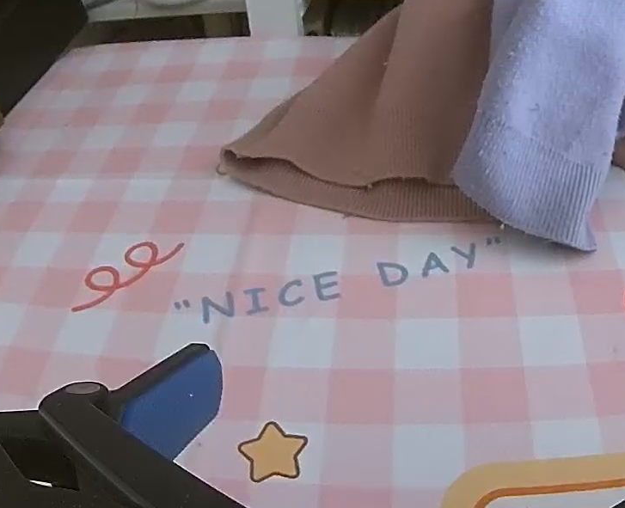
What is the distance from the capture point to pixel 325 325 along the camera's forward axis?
276mm

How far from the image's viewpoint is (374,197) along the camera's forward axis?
1.076ft

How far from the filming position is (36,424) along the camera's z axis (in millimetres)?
88

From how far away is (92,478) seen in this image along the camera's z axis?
76 mm

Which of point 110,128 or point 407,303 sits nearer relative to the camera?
point 407,303

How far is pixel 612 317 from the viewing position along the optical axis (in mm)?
257

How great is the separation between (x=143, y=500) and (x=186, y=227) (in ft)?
0.88

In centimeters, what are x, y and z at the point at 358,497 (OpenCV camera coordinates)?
(1.4, 8.7, 21.8)

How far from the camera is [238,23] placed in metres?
0.54

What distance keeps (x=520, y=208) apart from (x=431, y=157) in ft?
0.20

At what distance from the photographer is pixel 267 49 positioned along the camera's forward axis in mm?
464

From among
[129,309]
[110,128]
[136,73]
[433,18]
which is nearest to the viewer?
[129,309]

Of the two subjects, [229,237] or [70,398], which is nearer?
[70,398]

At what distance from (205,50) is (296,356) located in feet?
0.98

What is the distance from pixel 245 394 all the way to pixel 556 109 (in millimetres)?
181

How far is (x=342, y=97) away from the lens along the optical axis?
355 millimetres

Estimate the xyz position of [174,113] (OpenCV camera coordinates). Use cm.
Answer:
(-9.4, -9.0, 41.3)

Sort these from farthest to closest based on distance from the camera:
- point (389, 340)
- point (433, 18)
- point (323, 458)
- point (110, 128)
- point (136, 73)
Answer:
point (136, 73) → point (110, 128) → point (433, 18) → point (389, 340) → point (323, 458)

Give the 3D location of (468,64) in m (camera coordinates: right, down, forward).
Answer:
(0.081, -0.100, 0.322)

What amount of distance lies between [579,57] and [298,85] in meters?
0.21

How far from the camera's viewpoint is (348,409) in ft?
0.80

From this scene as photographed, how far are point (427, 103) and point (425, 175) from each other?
4.0cm
